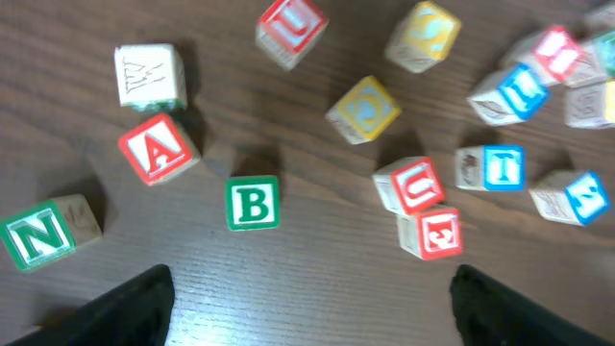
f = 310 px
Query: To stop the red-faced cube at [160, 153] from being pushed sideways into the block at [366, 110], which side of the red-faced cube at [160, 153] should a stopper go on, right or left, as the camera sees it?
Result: right
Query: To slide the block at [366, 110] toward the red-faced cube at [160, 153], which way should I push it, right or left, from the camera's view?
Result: left
